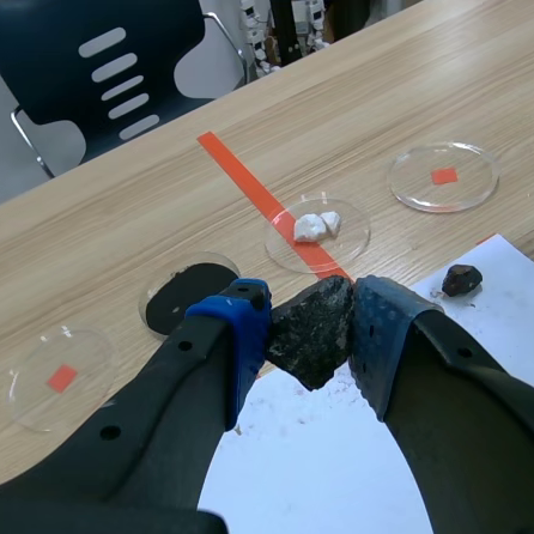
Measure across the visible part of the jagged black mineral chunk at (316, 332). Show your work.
Actual span ≈ 2.3 cm
Opposite edges: (270, 330), (351, 335)
Apparent span = √((351 − 270)² + (335 − 330)²) = 81 px
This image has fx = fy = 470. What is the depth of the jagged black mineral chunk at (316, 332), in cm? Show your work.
Depth = focal length × actual span / apparent span = 470 × 2.3 / 81 = 13.3 cm
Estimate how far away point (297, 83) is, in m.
0.572
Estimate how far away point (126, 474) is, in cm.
6.8
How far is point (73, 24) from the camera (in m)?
0.927
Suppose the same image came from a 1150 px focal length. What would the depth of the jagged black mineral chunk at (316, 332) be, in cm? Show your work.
Depth = focal length × actual span / apparent span = 1150 × 2.3 / 81 = 32.7 cm
